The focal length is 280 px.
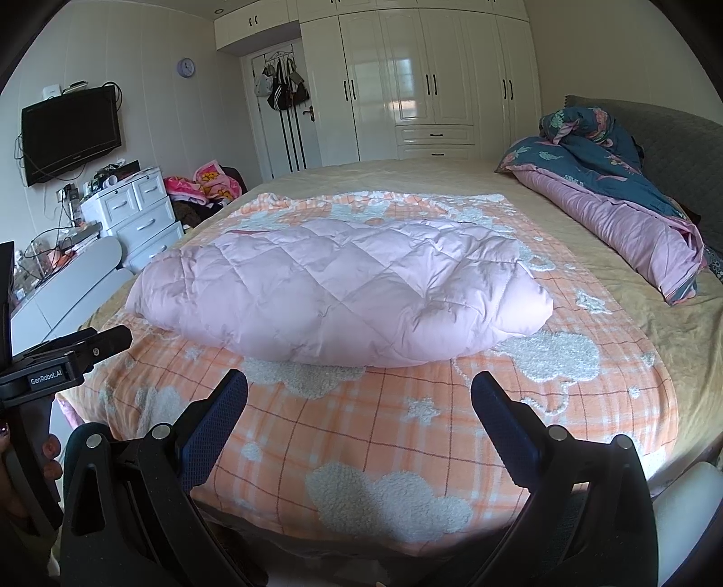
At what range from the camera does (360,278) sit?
11.86 inches

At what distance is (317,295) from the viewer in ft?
0.94

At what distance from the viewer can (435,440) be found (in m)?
0.23

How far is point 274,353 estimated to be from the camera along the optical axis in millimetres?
295

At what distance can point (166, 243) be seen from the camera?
1459 mm

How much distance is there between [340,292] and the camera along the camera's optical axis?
28.8 centimetres

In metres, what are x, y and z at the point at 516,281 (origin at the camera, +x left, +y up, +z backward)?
(-0.150, 0.014, -0.236)

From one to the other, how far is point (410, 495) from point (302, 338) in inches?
7.28

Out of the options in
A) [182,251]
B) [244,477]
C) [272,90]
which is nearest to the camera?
[244,477]

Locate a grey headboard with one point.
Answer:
(678,148)

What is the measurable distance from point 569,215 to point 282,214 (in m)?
0.95

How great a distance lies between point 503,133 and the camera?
2203 millimetres

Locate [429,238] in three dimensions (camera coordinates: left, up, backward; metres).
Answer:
(-0.097, 0.081, -0.371)

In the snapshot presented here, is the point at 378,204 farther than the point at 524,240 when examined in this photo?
Yes

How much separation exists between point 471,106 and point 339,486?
3.02m

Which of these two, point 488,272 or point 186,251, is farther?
point 186,251

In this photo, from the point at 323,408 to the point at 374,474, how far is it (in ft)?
0.30

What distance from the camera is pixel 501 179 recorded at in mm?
1104
